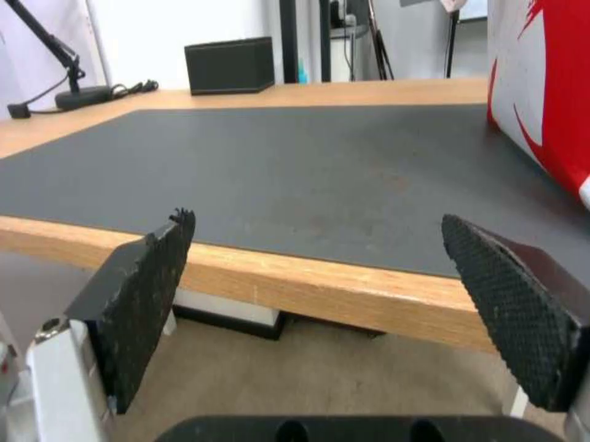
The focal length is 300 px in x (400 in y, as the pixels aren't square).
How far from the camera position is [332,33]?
1.80 m

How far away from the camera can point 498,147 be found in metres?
0.35

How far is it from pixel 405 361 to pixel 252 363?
0.57 m

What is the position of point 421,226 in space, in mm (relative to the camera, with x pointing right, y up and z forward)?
(104, -4, 249)

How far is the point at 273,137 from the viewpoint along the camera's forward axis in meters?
0.45

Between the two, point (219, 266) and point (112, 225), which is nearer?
point (219, 266)

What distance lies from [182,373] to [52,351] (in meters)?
1.23

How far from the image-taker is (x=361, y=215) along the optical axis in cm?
27.0

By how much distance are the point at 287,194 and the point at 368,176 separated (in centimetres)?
8.9

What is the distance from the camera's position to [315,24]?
140.2 cm

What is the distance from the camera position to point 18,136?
62.5cm

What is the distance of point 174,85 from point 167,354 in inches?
31.39

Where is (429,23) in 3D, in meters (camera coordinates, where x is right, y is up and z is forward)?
(1.151, 1.275, 2.589)

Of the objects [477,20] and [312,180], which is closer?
[312,180]

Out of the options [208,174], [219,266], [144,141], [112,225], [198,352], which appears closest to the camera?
[219,266]

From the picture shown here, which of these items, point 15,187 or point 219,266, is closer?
point 219,266

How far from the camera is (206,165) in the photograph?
0.39 meters

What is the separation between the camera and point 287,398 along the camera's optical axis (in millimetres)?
1040

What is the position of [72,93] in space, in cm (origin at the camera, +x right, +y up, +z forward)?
(-62.5, 26.7, 83.6)

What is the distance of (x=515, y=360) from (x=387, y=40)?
9.962 feet

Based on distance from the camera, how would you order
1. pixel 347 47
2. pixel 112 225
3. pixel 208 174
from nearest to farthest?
pixel 112 225
pixel 208 174
pixel 347 47

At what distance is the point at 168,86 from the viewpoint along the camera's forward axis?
96.3 centimetres

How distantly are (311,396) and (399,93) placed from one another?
2.590ft
